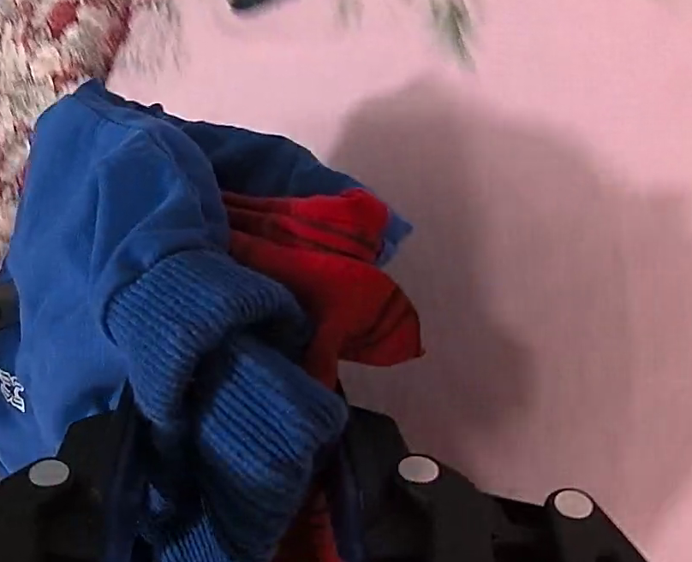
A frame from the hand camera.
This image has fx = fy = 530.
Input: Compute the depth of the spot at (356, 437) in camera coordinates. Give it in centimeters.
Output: 10 centimeters
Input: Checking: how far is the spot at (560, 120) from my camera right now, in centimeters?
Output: 21 centimeters
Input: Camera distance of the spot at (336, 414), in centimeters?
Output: 10 centimeters
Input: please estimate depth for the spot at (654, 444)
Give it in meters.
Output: 0.15 meters
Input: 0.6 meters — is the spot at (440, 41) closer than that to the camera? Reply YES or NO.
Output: YES
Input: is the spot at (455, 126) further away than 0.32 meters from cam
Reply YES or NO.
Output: NO
